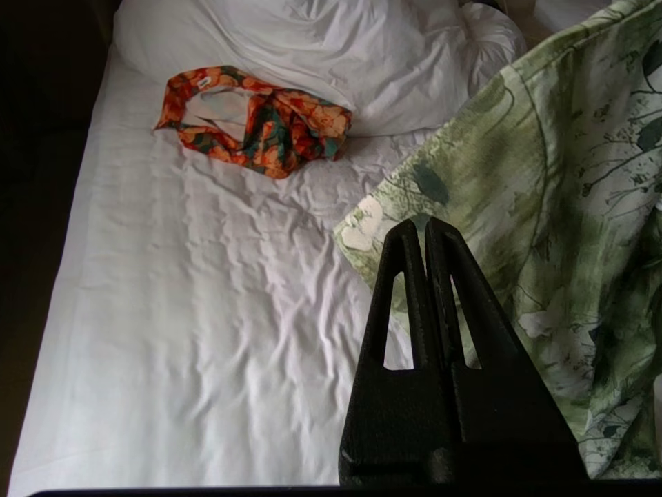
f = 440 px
Input: The length of the orange floral garment is what?
(A) 9.5 inches
(B) 4.9 inches
(C) 18.4 inches
(D) 35.8 inches
Output: (C)
Input: For a two-finger grasp, how wide is the orange floral garment?
(A) 4.8 inches
(B) 12.8 inches
(C) 7.8 inches
Output: (C)
Input: Ranking the orange floral garment and the fabric at [621, 168] by distance from the camera, which comes out farther?
(A) the fabric
(B) the orange floral garment
Output: (B)
